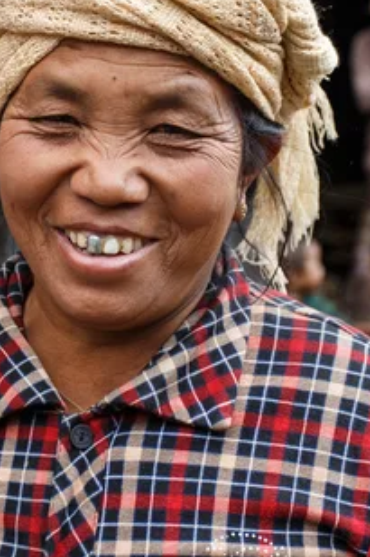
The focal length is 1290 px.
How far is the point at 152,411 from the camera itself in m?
1.63

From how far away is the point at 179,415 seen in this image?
1.62 metres

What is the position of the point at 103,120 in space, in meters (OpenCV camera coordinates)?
(-0.10, -0.19, 1.53)

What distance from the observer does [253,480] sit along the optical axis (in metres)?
1.60

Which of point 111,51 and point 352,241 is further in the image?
point 352,241

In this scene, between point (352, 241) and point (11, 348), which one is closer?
point (11, 348)

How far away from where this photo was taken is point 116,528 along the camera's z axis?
158 cm

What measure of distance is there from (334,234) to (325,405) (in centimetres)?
790

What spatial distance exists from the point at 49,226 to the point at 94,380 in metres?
0.24

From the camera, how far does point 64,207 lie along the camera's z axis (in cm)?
157

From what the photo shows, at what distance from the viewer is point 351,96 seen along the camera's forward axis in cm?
1041

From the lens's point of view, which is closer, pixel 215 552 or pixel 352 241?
pixel 215 552

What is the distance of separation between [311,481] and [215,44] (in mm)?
542

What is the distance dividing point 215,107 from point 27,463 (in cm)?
51

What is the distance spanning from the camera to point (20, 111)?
5.20 ft

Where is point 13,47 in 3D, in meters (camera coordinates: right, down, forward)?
(-0.21, -0.28, 1.58)

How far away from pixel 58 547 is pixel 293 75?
666mm

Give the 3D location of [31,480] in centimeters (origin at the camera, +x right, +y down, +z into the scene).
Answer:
(-20, 26, 163)

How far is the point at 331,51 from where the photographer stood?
1673mm

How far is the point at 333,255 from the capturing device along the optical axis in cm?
929

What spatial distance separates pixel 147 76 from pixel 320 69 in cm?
26
